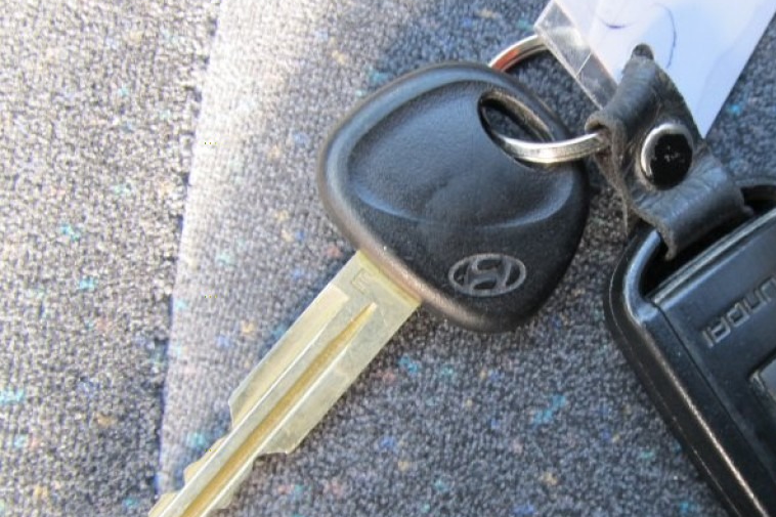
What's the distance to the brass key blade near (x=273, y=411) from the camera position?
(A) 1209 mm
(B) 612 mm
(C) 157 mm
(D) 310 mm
C
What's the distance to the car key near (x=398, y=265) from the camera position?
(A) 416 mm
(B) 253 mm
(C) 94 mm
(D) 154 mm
D
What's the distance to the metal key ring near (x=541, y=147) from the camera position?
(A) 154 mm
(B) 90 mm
A
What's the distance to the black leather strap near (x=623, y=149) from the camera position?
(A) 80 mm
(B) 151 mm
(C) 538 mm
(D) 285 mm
B
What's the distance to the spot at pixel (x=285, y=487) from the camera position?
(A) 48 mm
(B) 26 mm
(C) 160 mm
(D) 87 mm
C
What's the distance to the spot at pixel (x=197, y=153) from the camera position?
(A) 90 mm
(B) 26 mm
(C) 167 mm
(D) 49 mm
C
